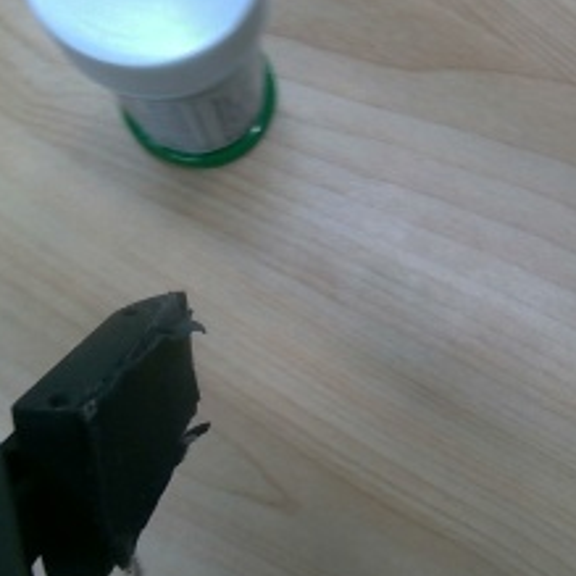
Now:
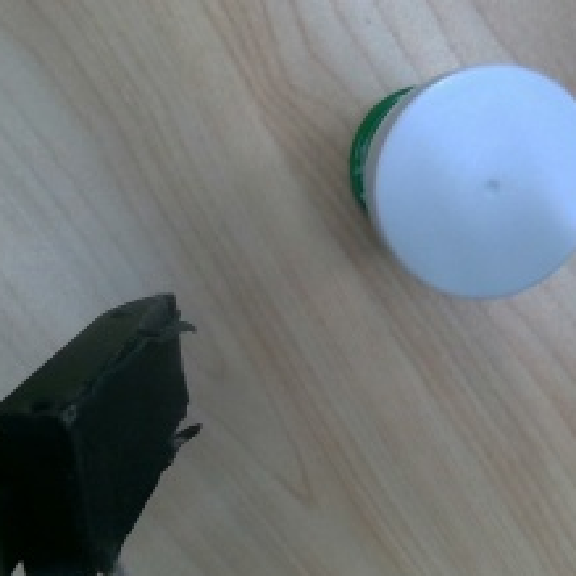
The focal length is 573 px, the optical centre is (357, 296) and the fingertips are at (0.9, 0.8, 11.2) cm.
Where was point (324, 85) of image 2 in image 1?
[71, 78]
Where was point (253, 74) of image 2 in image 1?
[5, 102]
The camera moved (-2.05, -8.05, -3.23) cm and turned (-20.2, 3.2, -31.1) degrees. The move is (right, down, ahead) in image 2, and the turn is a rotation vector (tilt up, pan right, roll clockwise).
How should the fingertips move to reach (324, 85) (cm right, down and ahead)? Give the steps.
In image 1: (71, 78)
Lens distortion: small
Corrected for the turn = (71, 78) rotated by (20.2, -3.2, 31.1) degrees = (210, -390)
Disparity in y = -390 − 85 = -475 px
Pixels from centre = -390 − 296 = -686 px
Depth = (focal length × move down − pixels from centre × move ahead) / disparity = (573 × (-8.05) − (-686) × (-3.23)) / (-475) = (-4612.65 − 2215.78) / (-475) = -6828.43 / (-475) = 14.4 cm
Right of the camera = (x − centre x) × depth / focal length = (324 − 357) × 14.4 / 573 = -0.8 cm
Down from the camera = (y − centre y) × depth / focal length = (85 − 296) × 14.4 / 573 = -5.3 cm
From the fingertips = (right, down, depth) − fingertips = (-0.8, -5.3, 14.4) − (0.9, 0.8, 11.2) = (-1.7, -6.1, 3.2) cm
If I closed now, would that point be between the fingertips? no
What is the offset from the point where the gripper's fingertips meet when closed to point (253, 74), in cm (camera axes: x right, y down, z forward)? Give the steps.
In image 1: (5, 102)
Lens distortion: small
Corrected for the turn = (5, 102) rotated by (20.2, -3.2, 31.1) degrees = (117, -411)
Disparity in y = -411 − 74 = -485 px
Pixels from centre = -411 − 296 = -707 px
Depth = (focal length × move down − pixels from centre × move ahead) / disparity = (573 × (-8.05) − (-707) × (-3.23)) / (-485) = (-4612.65 − 2283.61) / (-485) = -6896.26 / (-485) = 14.2 cm
Right of the camera = (x − centre x) × depth / focal length = (253 − 357) × 14.2 / 573 = -2.6 cm
Down from the camera = (y − centre y) × depth / focal length = (74 − 296) × 14.2 / 573 = -5.5 cm
From the fingertips = (right, down, depth) − fingertips = (-2.6, -5.5, 14.2) − (0.9, 0.8, 11.2) = (-3.5, -6.3, 3.0) cm
If I closed now, would that point be between the fingertips? no
